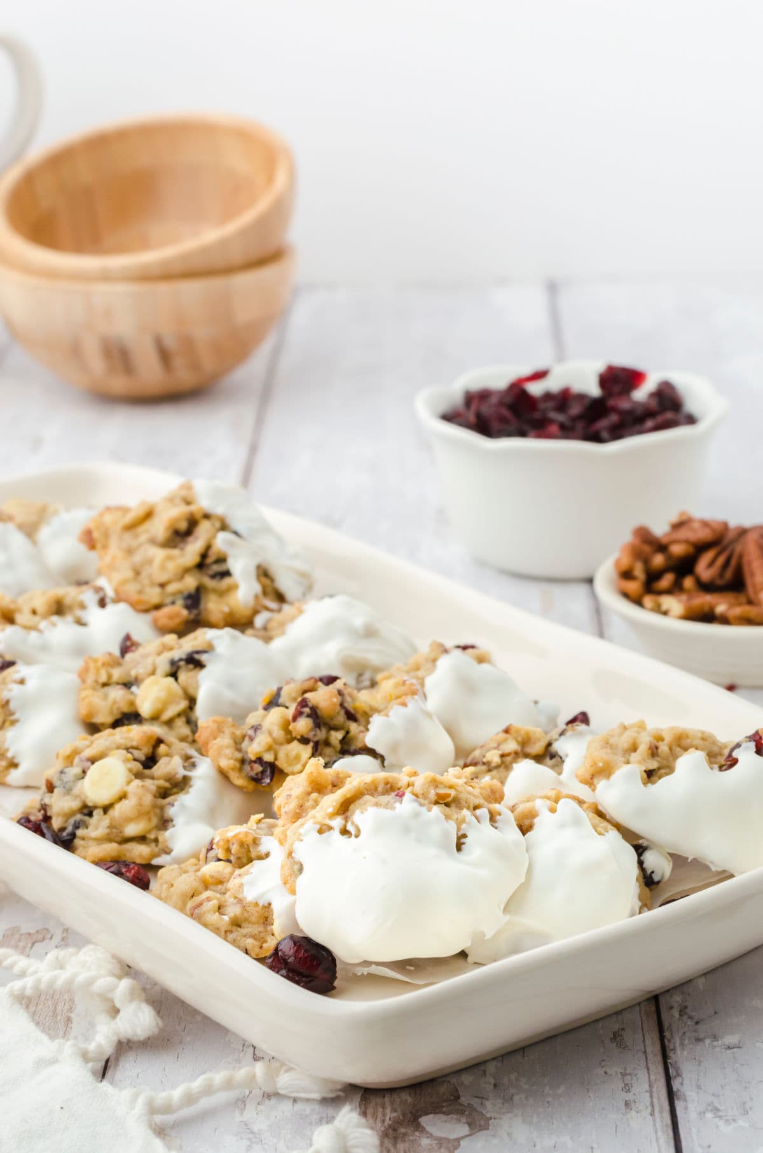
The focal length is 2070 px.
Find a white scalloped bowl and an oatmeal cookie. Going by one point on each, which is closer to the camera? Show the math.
White scalloped bowl: pixel (564, 478), depth ≈ 67.0 cm
Oatmeal cookie: pixel (401, 865), depth ≈ 46.5 cm
Compare the depths: 46.5 < 67.0
Closer to the camera: oatmeal cookie
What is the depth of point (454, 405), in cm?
71.3
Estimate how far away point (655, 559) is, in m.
0.629
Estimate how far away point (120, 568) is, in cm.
60.3
